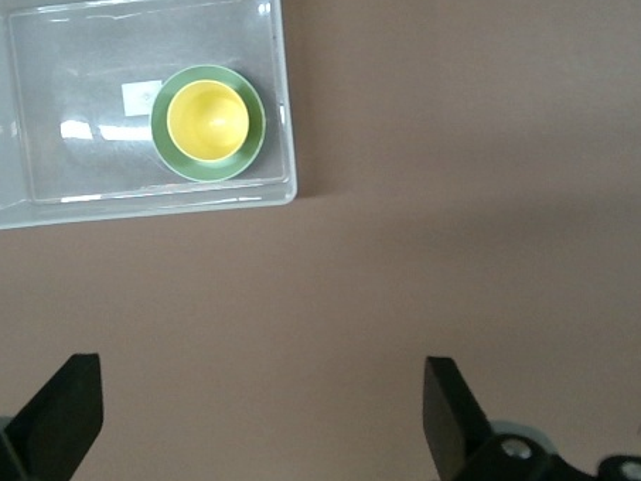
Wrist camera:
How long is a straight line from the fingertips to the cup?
43.6 cm
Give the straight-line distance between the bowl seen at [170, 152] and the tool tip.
44.4 cm
